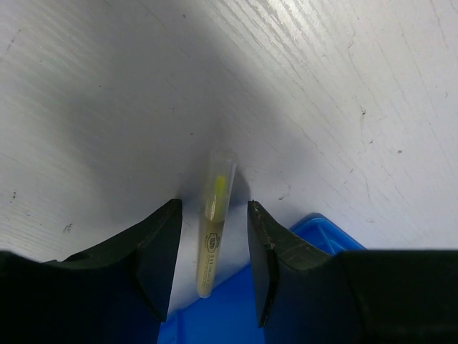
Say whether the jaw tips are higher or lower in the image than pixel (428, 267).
higher
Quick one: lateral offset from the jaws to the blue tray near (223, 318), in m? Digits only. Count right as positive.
0.006
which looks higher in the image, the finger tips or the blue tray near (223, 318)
the finger tips
